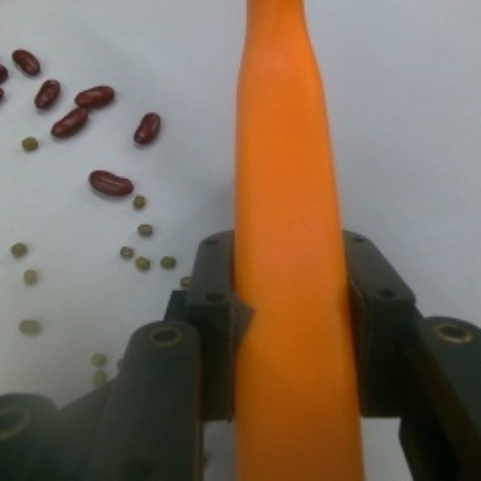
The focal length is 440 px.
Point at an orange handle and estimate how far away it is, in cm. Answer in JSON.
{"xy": [297, 415], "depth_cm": 7.2}
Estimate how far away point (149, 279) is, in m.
0.149
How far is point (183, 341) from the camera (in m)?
0.069
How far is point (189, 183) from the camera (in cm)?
16.8
